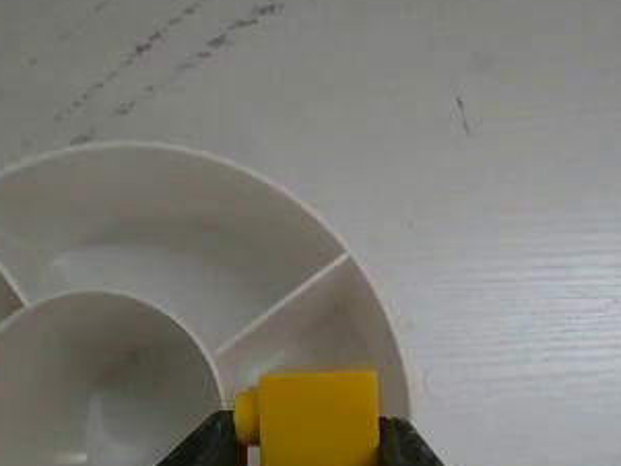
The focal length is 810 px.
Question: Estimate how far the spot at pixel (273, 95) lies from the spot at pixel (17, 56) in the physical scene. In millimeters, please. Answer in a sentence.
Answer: The real-world distance between the spot at pixel (17, 56) and the spot at pixel (273, 95) is approximately 101 millimeters.

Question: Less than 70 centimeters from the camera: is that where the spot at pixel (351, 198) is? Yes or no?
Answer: yes

